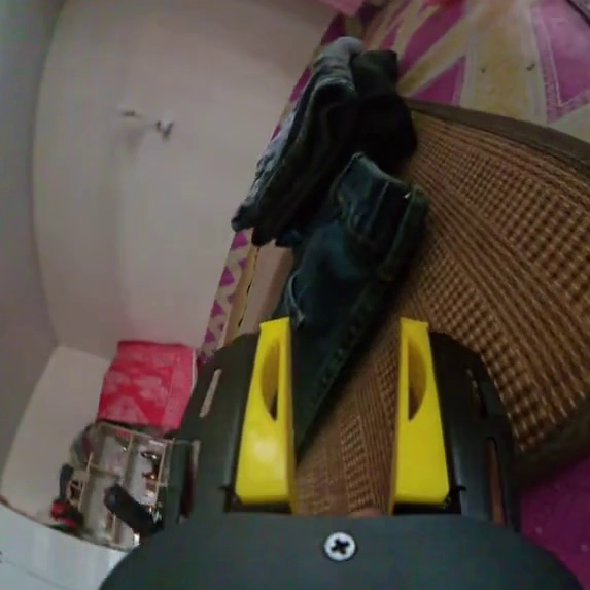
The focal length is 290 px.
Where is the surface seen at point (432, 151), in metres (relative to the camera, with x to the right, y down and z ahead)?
(0.140, -0.156, 0.268)

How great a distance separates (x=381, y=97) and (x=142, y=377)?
3.570 meters

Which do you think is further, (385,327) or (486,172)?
(385,327)

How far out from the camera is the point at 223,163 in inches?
82.75

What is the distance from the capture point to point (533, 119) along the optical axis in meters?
0.154

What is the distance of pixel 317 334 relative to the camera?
294 millimetres

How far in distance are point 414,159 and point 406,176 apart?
2.4 cm

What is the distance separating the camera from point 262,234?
24.37 inches

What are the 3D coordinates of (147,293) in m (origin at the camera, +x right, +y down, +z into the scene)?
(-1.546, -0.033, 2.904)

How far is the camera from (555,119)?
13.4 cm

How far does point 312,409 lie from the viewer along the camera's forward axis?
29.6cm

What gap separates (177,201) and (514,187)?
252.3cm

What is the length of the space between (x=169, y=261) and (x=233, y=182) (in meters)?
0.997

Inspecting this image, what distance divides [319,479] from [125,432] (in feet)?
11.717

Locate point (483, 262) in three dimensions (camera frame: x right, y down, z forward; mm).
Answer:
(123, -24, 165)

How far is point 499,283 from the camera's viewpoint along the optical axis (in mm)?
147

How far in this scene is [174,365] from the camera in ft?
10.744

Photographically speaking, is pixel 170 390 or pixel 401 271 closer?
pixel 401 271

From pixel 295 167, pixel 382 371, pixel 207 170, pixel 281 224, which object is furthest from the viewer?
pixel 207 170

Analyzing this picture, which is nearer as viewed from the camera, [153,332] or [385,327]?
[385,327]

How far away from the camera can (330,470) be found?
0.268 meters

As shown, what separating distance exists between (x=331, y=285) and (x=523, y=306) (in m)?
0.179

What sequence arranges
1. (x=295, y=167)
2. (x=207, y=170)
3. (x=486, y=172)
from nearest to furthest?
(x=486, y=172)
(x=295, y=167)
(x=207, y=170)
